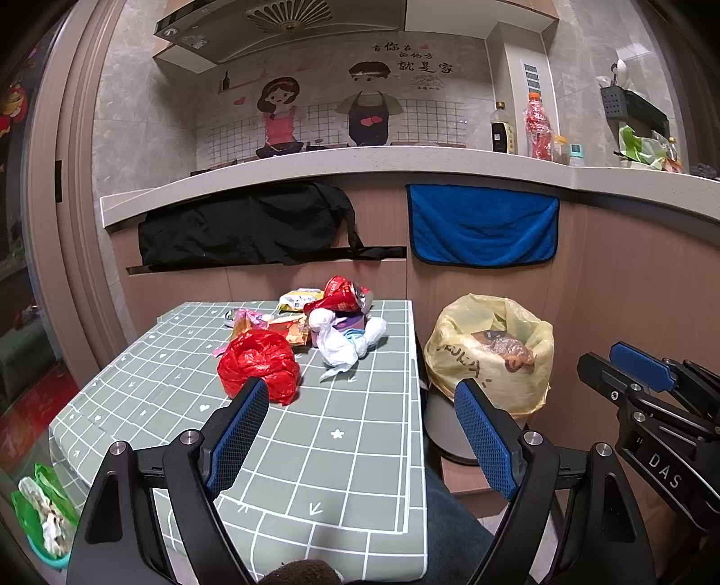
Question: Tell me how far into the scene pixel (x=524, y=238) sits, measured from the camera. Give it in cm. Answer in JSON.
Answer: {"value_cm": 52.8}

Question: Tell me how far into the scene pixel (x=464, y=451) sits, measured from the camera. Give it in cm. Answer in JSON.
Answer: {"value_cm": 48.6}

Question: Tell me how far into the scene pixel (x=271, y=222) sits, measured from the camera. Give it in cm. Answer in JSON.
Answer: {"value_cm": 57.6}

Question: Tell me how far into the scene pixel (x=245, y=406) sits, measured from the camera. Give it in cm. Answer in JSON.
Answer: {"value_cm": 9.0}

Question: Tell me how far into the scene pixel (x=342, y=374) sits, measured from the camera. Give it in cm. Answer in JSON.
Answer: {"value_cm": 39.2}

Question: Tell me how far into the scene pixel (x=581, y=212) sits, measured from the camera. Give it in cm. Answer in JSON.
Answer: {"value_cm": 46.0}

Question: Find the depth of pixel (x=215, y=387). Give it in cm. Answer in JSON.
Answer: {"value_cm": 36.0}

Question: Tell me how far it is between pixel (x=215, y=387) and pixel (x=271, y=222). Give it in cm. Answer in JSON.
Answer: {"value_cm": 37.5}

